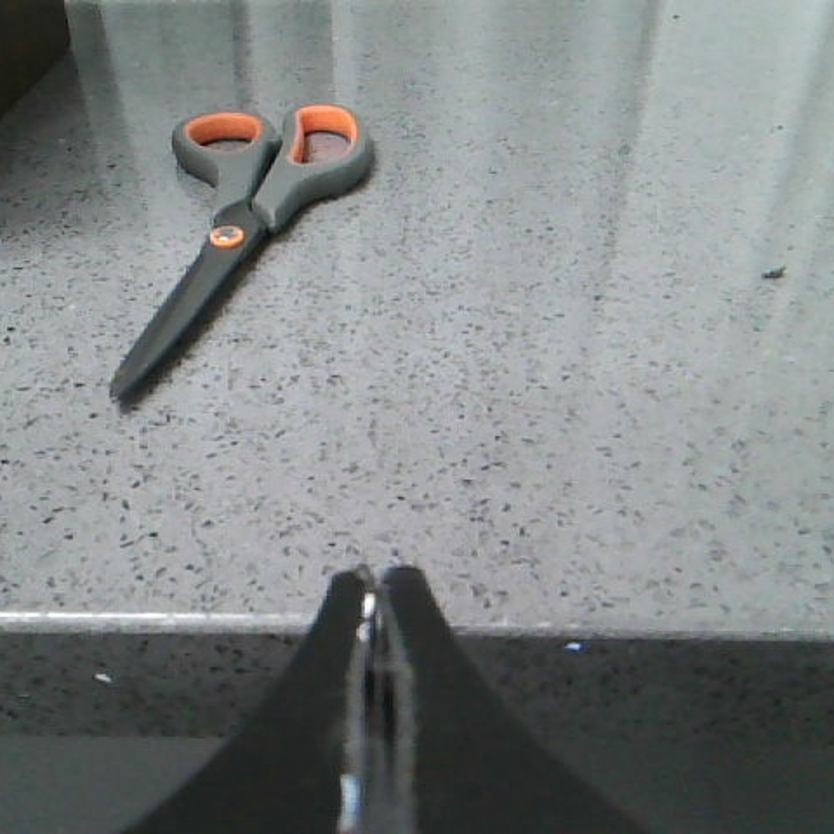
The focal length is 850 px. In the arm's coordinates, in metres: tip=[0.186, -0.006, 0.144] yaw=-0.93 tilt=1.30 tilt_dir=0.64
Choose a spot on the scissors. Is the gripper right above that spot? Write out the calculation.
Scissors: pixel (245, 225)
Going straight down, the gripper lands at: (387, 781)
Offset right in the picture ≈ -0.040 m
Offset up in the picture ≈ 0.186 m
Picture right, in the arm's axes = (cos(yaw), sin(yaw)) = (cos(-0.93), sin(-0.93)) = (0.598, -0.802)
Picture up, in the arm's axes = (-sin(yaw), cos(yaw)) = (0.802, 0.598)
Move = offset right × picture right + offset up × picture up = -0.040 × (0.598, -0.802) + 0.186 × (0.802, 0.598) = (0.125, 0.143) m
New position = tip + move = (0.186, -0.006) + (0.125, 0.143) = (0.311, 0.137) m
Distance to move = √(0.125² + 0.143²) = 0.190 m
Lined up (within 0.02 m)? 0.190 ≥ 0.02, so no
